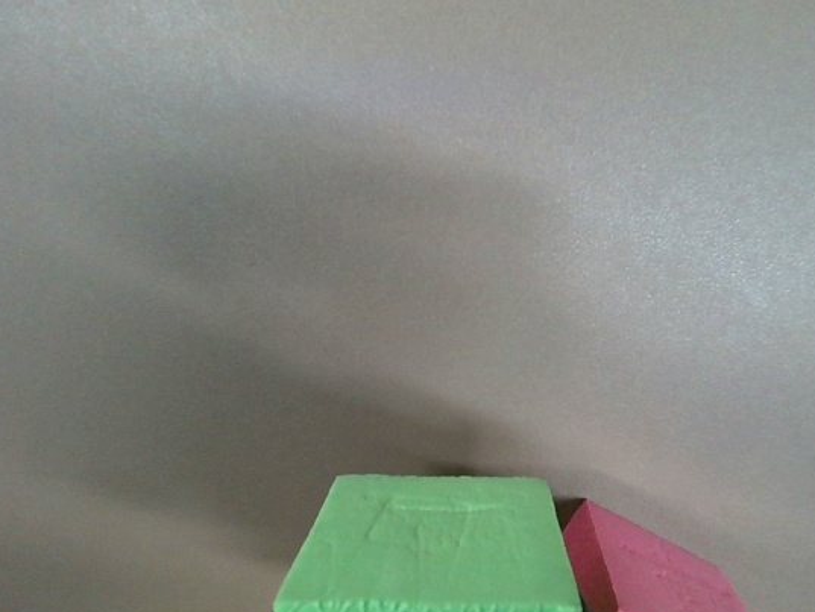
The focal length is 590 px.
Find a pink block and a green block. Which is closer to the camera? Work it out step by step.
Pink block: pixel (633, 576), depth: about 17.7 cm
Green block: pixel (428, 608), depth: about 11.7 cm
Comparison: 11.7 < 17.7
Closer: green block
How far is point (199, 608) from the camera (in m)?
0.227
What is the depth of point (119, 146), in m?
0.183
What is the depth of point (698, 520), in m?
0.211
